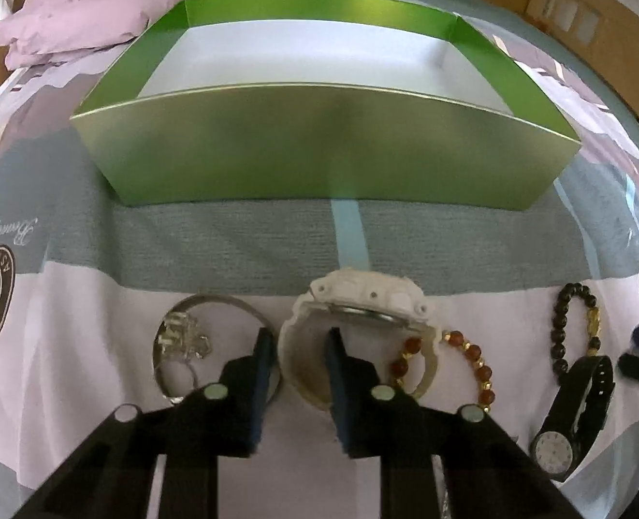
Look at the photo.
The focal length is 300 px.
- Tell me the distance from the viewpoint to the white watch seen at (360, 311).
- 10cm
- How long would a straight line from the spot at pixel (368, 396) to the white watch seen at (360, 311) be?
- 3cm
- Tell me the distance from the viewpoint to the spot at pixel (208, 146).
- 12cm
